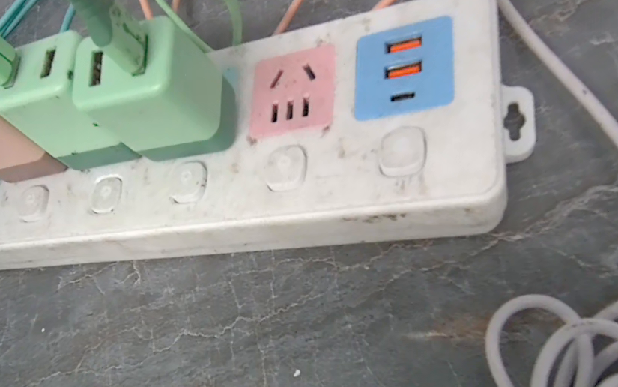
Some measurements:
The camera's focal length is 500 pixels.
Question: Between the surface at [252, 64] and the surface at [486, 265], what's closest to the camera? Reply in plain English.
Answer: Going with the surface at [486, 265].

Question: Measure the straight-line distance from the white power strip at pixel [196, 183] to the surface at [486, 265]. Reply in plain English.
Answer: I get 11.2 cm.

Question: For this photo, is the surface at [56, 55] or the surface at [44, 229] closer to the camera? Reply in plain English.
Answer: The closer one is the surface at [56, 55].

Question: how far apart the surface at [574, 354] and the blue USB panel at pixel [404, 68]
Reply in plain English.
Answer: It's about 10.6 cm.

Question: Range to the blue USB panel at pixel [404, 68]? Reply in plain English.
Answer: Maybe 19.2 cm.

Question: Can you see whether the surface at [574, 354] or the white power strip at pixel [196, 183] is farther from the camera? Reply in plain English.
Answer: That would be the white power strip at pixel [196, 183].

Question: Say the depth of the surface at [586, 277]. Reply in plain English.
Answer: Depth: 16.8 cm.

